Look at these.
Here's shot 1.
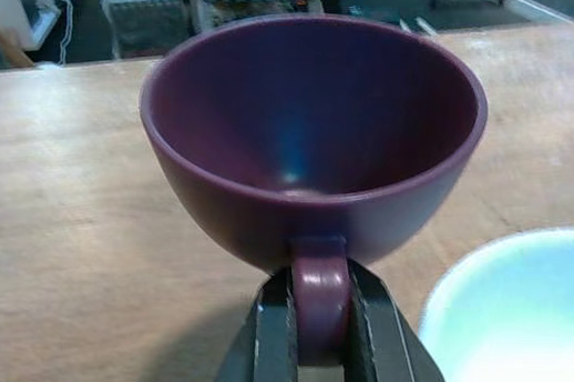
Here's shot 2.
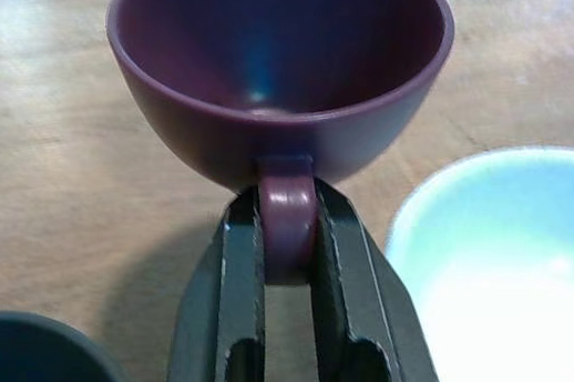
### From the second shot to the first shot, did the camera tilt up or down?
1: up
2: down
1

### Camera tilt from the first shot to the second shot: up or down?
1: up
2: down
2

